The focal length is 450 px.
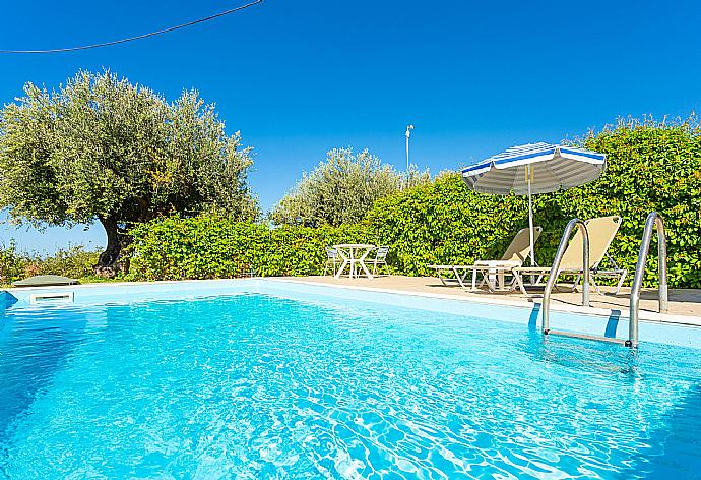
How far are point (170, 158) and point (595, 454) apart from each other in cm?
1366

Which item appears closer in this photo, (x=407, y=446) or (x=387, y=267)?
(x=407, y=446)

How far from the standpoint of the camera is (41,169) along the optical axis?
41.8 feet

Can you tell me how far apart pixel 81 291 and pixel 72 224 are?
585 cm

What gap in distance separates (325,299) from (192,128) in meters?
8.53

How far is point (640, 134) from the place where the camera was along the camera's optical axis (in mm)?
7277

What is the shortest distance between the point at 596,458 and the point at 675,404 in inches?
42.9

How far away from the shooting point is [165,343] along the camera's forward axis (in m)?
4.77

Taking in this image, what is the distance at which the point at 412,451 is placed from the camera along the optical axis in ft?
7.22

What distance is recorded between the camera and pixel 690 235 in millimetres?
6621

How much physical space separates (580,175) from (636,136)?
1291 mm

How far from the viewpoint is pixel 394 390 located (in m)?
3.11

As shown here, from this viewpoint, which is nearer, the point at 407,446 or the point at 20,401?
the point at 407,446

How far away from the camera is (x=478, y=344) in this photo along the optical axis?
4.46 m

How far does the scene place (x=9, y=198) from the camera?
12617mm

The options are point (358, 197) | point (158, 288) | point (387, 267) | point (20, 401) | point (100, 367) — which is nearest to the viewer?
point (20, 401)

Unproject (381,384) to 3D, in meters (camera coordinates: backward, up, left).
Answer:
(-3.23, -1.05, -0.22)

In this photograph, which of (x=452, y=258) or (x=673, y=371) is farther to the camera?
(x=452, y=258)

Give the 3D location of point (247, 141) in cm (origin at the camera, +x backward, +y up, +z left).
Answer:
(-1557, 343, 360)

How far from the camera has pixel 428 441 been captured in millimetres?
2295

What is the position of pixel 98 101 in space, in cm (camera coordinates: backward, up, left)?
(-1303, 406, 739)

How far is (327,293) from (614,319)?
5300mm

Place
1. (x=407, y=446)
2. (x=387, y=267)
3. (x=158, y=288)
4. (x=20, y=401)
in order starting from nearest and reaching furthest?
(x=407, y=446)
(x=20, y=401)
(x=158, y=288)
(x=387, y=267)
